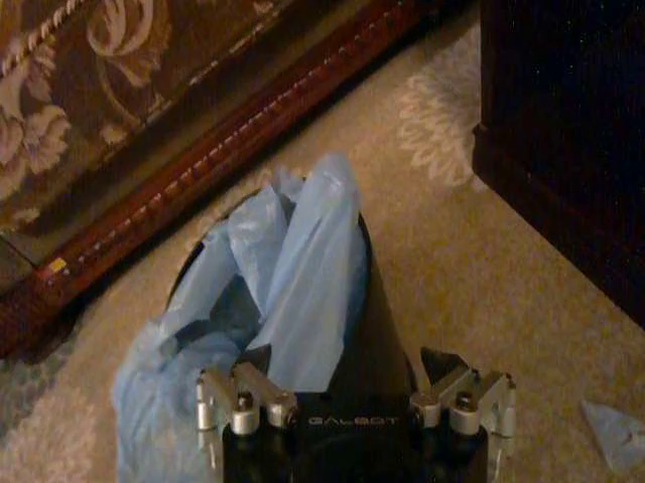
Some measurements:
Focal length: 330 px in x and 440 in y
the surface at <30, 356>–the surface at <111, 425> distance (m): 0.350
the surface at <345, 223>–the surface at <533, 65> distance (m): 0.399
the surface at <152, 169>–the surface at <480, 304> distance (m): 0.681
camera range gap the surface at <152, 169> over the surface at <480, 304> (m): 0.231
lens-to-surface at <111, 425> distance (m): 0.644
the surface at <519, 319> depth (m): 0.455
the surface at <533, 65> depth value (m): 0.469
